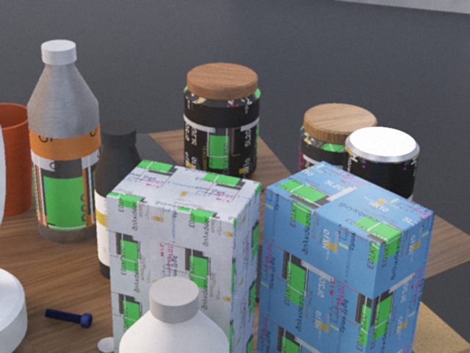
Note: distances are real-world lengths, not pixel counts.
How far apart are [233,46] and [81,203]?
2.809 metres

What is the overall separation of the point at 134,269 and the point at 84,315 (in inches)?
5.23

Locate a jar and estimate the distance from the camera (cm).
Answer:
(221, 120), 87.0 cm

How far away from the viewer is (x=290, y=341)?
59.9 cm

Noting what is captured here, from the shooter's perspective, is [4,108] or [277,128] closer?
[4,108]

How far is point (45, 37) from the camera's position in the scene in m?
3.552

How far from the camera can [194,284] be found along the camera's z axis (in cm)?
50.7

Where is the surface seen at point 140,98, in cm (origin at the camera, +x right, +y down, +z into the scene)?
(-34.4, -28.2, 299.6)

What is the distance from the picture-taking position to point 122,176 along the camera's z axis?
2.286ft

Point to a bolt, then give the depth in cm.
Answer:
(70, 317), 68.4 cm

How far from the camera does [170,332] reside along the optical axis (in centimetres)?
49.6

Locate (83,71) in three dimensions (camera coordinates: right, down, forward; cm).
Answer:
(-59.3, -40.9, 321.6)

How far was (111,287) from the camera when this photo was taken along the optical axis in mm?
586

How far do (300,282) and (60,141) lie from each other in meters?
0.289

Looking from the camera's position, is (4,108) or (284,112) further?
(284,112)

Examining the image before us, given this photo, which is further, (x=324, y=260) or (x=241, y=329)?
(x=241, y=329)

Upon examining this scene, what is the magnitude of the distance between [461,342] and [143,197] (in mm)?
274

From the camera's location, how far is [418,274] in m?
0.559

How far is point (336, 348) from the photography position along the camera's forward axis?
22.20 inches
